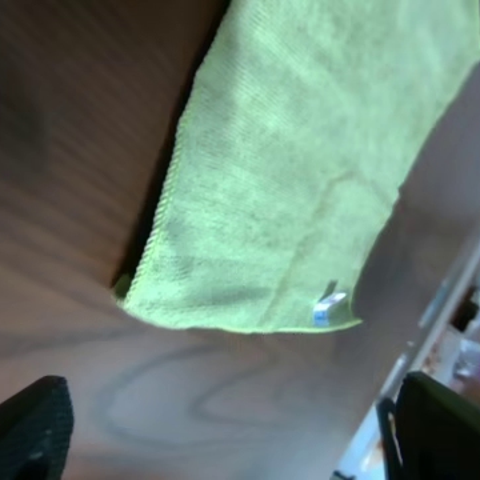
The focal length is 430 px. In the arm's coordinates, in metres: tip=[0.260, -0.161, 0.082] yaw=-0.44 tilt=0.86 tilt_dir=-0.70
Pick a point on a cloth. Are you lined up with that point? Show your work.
Cloth: at (327, 82)
Spot straight below the gripper: (16, 226)
Offset right in the picture ~ 0.185 m
Offset up in the picture ~ 0.008 m
Picture right, in the arm's axes = (cos(yaw), sin(yaw)) = (cos(-0.44), sin(-0.44)) = (0.905, -0.426)
Picture up, in the arm's axes = (-sin(yaw), cos(yaw)) = (0.426, 0.905)
Move = offset right * picture right + offset up * picture up = 0.185 * (0.905, -0.426) + 0.008 * (0.426, 0.905) = (0.171, -0.072) m
Goal = tip + move = (0.260, -0.161) + (0.171, -0.072) = (0.431, -0.233) m
Length of the move = sqrt(0.171**2 + (-0.072)**2) = 0.186 m
Lined up (within 0.02 m)? 0.186 >= 0.02, so no
